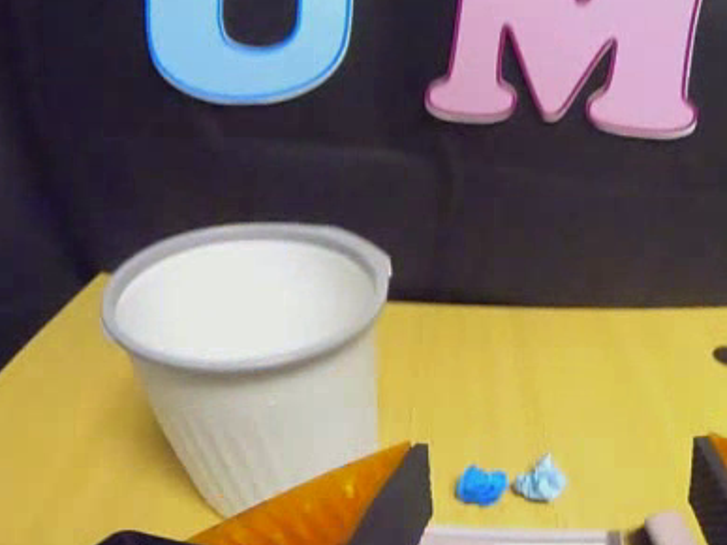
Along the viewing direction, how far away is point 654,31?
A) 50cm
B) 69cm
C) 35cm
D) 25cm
A) 50cm
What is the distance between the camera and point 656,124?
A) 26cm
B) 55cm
B) 55cm
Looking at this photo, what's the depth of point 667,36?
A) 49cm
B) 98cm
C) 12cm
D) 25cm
A) 49cm
